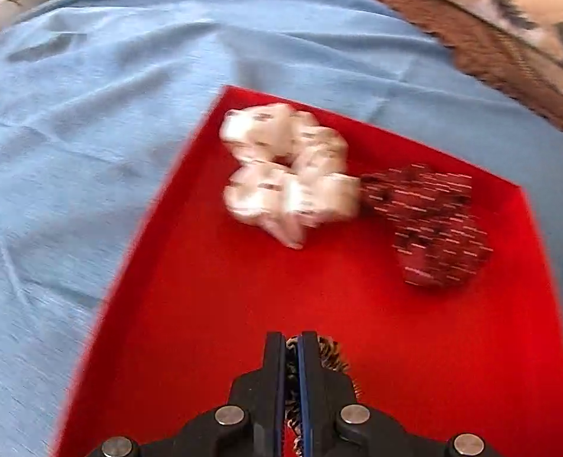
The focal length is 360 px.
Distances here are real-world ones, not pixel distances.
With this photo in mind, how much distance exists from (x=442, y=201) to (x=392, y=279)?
0.182ft

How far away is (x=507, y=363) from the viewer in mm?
177

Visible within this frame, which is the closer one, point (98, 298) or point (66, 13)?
point (98, 298)

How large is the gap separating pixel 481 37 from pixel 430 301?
0.43 meters

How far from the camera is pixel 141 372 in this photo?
138 millimetres

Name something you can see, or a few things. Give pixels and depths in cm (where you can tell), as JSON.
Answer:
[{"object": "brown beaded bracelet", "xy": [334, 360]}, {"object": "white scrunchie", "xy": [284, 180], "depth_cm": 18.4}, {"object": "dark red scrunchie", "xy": [437, 224], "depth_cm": 19.2}, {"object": "red tray", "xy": [201, 301], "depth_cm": 16.5}]

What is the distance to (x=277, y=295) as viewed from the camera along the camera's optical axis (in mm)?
177

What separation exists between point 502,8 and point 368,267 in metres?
0.43

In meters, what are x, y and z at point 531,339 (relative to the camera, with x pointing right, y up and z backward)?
(0.158, -0.068, -0.181)

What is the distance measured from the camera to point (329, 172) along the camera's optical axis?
20.6 centimetres

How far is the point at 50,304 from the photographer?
156 millimetres

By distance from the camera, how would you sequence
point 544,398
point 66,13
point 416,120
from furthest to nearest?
point 66,13
point 416,120
point 544,398

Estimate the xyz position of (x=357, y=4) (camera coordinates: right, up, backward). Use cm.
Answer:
(10.6, 32.4, -44.3)

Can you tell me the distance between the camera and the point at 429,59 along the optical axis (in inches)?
16.47

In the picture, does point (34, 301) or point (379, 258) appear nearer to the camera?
point (34, 301)

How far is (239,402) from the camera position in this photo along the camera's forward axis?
8.5cm

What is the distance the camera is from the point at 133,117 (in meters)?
0.25

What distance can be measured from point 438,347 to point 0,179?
0.30 metres
